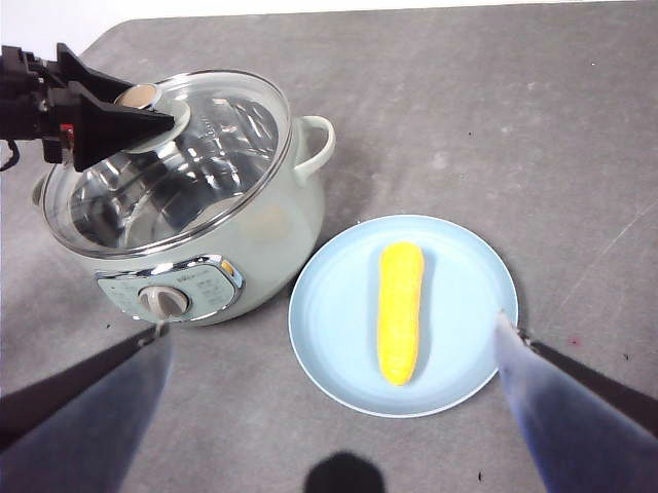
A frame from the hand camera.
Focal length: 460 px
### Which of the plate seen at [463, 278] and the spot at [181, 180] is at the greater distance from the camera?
The spot at [181, 180].

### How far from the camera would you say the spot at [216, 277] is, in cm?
~38.0 cm.

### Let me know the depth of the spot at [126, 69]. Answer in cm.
~83.4 cm.

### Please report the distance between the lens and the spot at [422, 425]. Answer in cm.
~36.4 cm.

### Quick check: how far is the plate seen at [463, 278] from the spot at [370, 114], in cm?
~28.2 cm.

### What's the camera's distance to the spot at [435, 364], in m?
~0.388 m.

